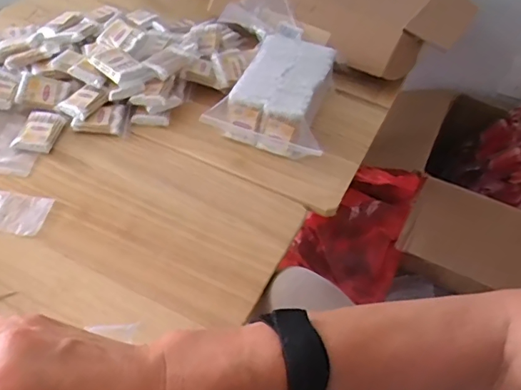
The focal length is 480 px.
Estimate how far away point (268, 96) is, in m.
0.733
